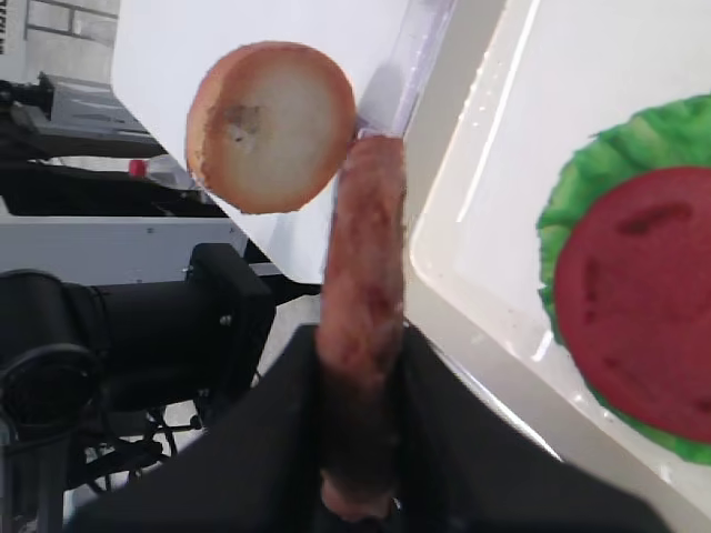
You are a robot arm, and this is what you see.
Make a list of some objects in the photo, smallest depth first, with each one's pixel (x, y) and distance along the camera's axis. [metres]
green lettuce: [677, 133]; 0.177 m
red tomato slice: [632, 283]; 0.179 m
white plastic tray: [553, 74]; 0.231 m
bread bun: [270, 124]; 0.276 m
white plastic tray: [387, 50]; 0.301 m

